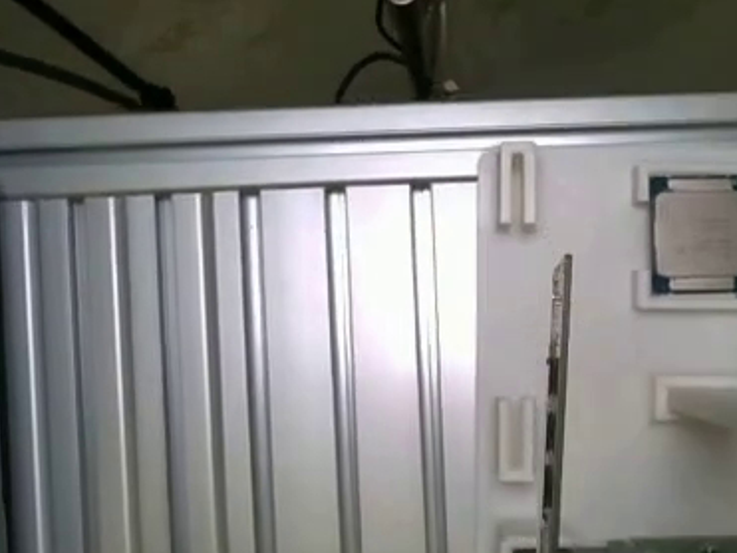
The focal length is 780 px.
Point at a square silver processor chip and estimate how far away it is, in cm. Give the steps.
Location: (702, 245)
Edge pixels: (701, 178), (701, 291)
Size in the image = 291 - 178 = 113 px
Physical size ≈ 5.0 cm
Distance = focal length · physical size / size in the image = 780 · 5.0 / 113 = 34.5 cm
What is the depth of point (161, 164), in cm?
35.9
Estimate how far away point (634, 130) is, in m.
0.367
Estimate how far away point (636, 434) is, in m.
0.355
